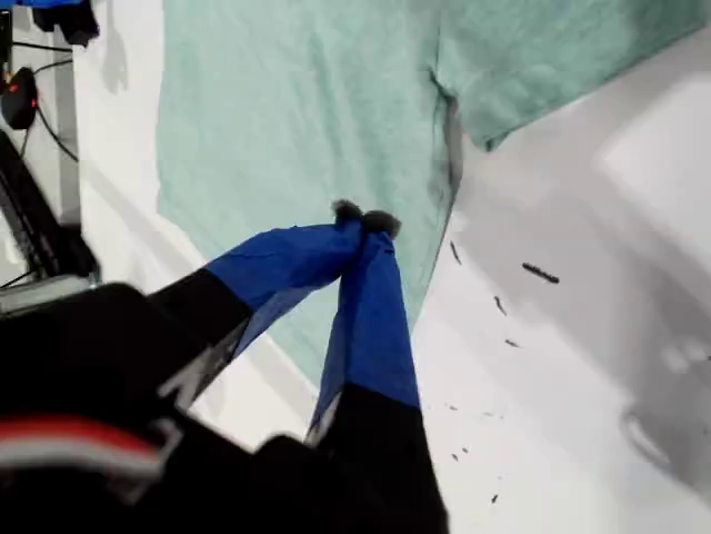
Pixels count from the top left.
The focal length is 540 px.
Which is closer to the camera if you compare the spot at (x=102, y=67) and the spot at (x=564, y=343)?
Answer: the spot at (x=564, y=343)
I need to know if the spot at (x=283, y=398) is closer than 100 millimetres to the camera. Reply YES or NO.
Answer: NO
which is deeper the spot at (x=408, y=237) or the spot at (x=686, y=379)
Answer: the spot at (x=408, y=237)
